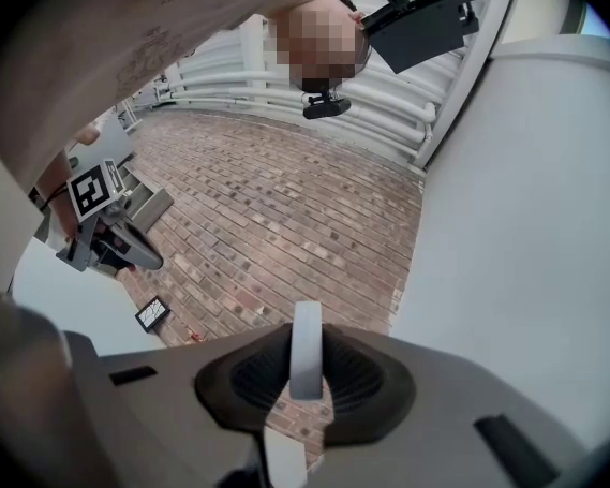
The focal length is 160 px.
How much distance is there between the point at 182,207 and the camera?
861mm

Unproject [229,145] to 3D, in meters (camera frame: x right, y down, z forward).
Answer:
(-0.634, -0.840, 1.175)

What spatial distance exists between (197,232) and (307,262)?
2.027ft

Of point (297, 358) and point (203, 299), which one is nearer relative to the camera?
point (297, 358)

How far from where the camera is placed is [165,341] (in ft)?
1.73

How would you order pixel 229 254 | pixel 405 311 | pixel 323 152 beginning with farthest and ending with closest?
pixel 323 152, pixel 229 254, pixel 405 311

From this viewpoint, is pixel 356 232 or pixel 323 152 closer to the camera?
pixel 356 232

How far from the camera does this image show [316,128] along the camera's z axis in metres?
1.33

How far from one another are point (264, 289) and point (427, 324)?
2.109 feet

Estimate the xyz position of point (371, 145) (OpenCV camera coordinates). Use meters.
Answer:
(0.574, -0.857, 1.216)

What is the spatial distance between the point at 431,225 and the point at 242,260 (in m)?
0.99

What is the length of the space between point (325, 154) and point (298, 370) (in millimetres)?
1311

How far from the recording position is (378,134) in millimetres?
1067

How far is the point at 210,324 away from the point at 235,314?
122 mm

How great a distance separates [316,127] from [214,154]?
0.94m

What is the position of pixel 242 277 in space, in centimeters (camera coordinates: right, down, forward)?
(-28.2, 15.0, 69.2)

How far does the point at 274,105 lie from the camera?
1281mm

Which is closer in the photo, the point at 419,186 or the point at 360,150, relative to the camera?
the point at 419,186

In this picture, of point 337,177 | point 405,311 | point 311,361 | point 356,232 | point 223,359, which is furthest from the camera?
point 337,177

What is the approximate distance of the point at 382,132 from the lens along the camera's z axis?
1040mm

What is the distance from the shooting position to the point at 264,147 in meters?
1.16

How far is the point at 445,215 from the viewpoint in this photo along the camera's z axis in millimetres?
636

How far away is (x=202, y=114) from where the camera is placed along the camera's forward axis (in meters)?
1.60
